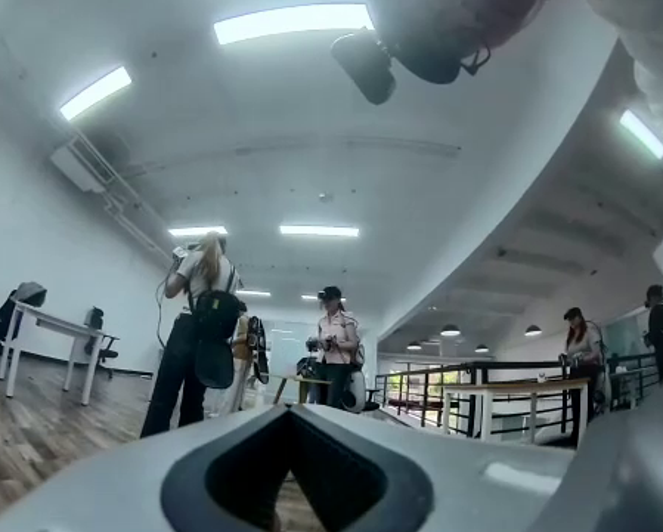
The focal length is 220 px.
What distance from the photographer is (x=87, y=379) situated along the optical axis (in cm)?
107.1

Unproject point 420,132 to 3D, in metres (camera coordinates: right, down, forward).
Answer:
(1.110, -1.621, 2.544)

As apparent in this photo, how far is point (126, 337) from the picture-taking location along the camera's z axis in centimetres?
318.5

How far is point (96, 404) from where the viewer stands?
1134 mm

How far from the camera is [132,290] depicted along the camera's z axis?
11.308ft

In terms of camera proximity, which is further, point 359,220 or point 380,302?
point 380,302

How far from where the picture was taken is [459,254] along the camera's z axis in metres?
2.641

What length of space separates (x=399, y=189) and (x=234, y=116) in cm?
256.4

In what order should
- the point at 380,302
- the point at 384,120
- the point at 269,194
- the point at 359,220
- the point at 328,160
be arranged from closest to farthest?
the point at 384,120
the point at 328,160
the point at 269,194
the point at 359,220
the point at 380,302

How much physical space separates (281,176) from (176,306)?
4.135 metres

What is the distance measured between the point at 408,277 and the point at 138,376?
6.024 metres

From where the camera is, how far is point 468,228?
247.4 cm

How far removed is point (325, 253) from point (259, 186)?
2.325 m

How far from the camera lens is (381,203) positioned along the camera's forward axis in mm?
3802

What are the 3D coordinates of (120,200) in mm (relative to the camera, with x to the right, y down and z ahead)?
(-3529, -1285, 2755)

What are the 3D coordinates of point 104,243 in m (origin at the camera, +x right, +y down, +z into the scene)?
(-4.049, -0.571, 2.782)

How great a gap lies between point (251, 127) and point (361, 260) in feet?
12.503

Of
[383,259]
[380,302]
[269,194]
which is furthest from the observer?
[380,302]

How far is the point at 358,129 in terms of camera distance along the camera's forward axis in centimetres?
255.7

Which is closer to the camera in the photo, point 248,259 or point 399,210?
point 399,210

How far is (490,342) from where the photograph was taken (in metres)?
6.260

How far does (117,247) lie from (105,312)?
129.7 centimetres

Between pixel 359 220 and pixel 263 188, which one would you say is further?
pixel 359 220
